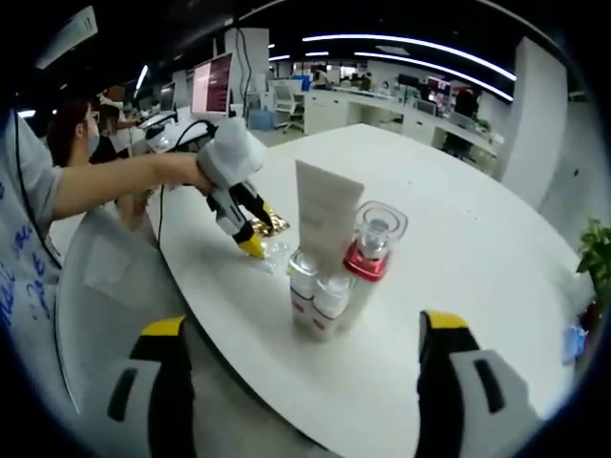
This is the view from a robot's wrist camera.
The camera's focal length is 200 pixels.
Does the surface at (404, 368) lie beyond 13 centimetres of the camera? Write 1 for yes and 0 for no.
1
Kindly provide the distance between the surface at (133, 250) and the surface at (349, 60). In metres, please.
5.825 metres
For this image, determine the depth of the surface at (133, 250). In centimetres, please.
31.9 centimetres
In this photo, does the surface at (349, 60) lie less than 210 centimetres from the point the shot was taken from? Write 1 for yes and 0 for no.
0
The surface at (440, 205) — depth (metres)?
0.438 metres
